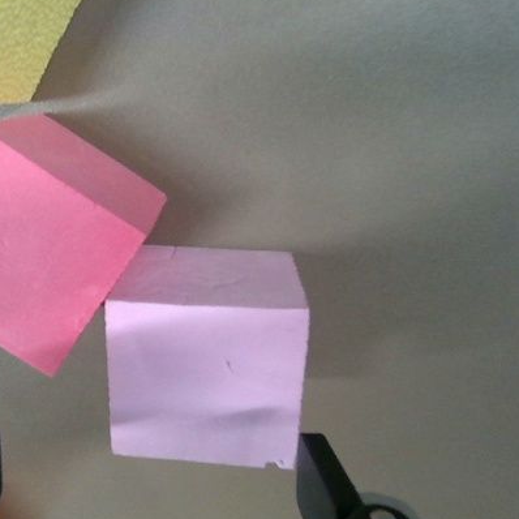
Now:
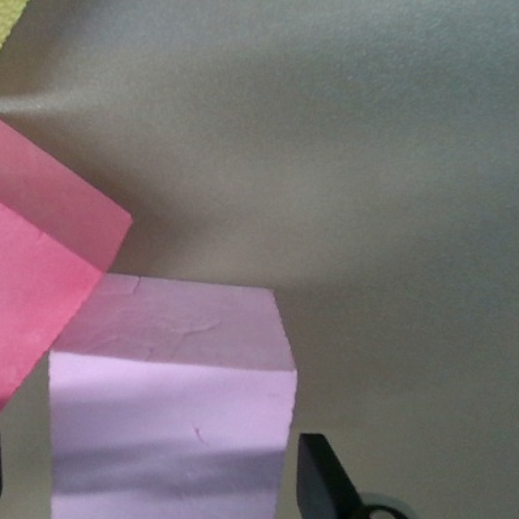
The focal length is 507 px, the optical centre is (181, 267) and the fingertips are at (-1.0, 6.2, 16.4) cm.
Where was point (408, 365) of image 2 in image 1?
[418, 316]
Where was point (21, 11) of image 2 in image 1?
[66, 26]
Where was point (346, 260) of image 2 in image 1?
[355, 223]
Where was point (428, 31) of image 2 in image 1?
[416, 16]
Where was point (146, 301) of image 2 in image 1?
[182, 264]
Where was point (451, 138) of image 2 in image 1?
[445, 109]
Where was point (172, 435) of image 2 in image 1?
[208, 367]
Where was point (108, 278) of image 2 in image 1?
[149, 248]
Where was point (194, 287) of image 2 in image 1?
[223, 252]
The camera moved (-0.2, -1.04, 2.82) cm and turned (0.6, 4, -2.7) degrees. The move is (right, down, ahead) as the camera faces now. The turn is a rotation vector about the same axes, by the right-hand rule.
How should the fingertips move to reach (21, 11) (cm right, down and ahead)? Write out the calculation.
Same point in image 1: (66, 26)
Lens distortion: small
Corrected for the turn = (66, 26) rotated by (-0.6, -4, 2.7) degrees = (40, 22)
Shift in x = 40 - 21 = 19 px
Pixels from centre = 40 - 181 = -141 px
Depth = (focal length · move right - pixels from centre · move ahead) / shift = (507 · (-0.2) - (-141) · 2.82) / 19 = (-101.4 - (-397.62)) / 19 = 296.22 / 19 = 15.6 cm
Right of the camera = (x - centre x) · depth / focal length = (21 - 181) · 15.6 / 507 = -4.9 cm
Down from the camera = (y - centre y) · depth / focal length = (11 - 267) · 15.6 / 507 = -7.9 cm
From the fingertips = (right, down, depth) - fingertips = (-4.9, -7.9, 15.6) - (-1.0, 6.2, 16.4) = (-3.9, -14.1, -0.8) cm
Between the fingers? no
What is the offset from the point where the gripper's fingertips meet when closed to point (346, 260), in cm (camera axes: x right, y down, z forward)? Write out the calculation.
Same point in image 1: (355, 223)
Lens distortion: small
Corrected for the turn = (355, 223) rotated by (-0.6, -4, 2.7) degrees = (318, 236)
Shift in x = 318 - 346 = -28 px
Pixels from centre = 318 - 181 = 137 px
Depth = (focal length · move right - pixels from centre · move ahead) / shift = (507 · (-0.2) - 137 · 2.82) / (-28) = (-101.4 - 386.34) / (-28) = -487.74 / (-28) = 17.4 cm
Right of the camera = (x - centre x) · depth / focal length = (346 - 181) · 17.4 / 507 = 5.7 cm
Down from the camera = (y - centre y) · depth / focal length = (260 - 267) · 17.4 / 507 = -0.2 cm
From the fingertips = (right, down, depth) - fingertips = (5.7, -0.2, 17.4) - (-1.0, 6.2, 16.4) = (6.7, -6.4, 1.0) cm
Between the fingers? no
